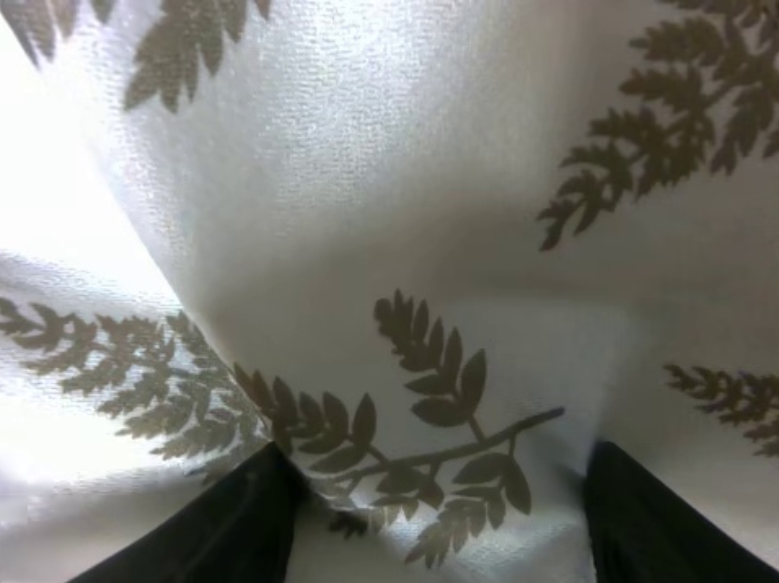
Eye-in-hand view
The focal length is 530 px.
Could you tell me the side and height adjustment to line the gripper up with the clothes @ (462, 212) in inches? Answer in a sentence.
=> The lateral and vertical move bringing the gripper in line with the clothes @ (462, 212) is 0.1 in right and 2.0 in up.
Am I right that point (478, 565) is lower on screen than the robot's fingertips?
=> Yes.
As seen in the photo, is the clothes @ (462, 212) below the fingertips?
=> No.
